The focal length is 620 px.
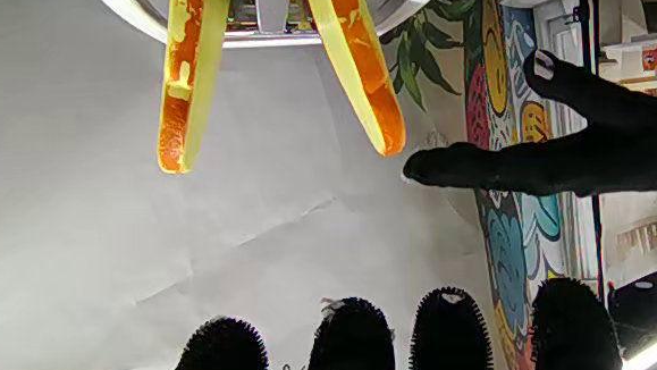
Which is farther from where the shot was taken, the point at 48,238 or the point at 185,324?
the point at 185,324

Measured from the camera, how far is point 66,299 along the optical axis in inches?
28.58

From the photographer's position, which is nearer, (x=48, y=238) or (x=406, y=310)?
(x=48, y=238)

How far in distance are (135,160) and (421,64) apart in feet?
1.831

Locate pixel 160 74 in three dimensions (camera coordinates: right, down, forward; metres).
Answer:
(-0.195, -0.135, 0.806)

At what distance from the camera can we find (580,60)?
1.405 meters

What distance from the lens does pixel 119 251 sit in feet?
2.486

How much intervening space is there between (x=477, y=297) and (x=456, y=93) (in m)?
0.394

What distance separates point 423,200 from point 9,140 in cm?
60.6

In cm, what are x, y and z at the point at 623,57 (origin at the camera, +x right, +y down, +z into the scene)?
(143.7, -62.6, 280.1)

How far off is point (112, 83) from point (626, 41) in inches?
93.39

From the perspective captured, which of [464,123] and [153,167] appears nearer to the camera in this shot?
[153,167]

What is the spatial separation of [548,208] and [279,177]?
0.716 meters

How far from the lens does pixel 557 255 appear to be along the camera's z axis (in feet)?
4.419

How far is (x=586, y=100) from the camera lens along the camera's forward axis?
0.332 metres

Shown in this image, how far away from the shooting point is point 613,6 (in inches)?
98.29

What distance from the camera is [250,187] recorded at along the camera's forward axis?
857 mm

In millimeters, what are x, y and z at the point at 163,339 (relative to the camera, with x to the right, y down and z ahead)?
(-182, 178, 778)

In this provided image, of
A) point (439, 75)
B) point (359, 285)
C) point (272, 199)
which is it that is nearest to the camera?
point (272, 199)

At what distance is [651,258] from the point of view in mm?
2926

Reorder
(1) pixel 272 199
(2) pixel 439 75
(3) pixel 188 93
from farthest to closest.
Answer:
(2) pixel 439 75 > (1) pixel 272 199 > (3) pixel 188 93

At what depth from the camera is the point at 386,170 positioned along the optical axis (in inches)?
40.17

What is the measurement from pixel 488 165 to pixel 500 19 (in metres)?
0.987
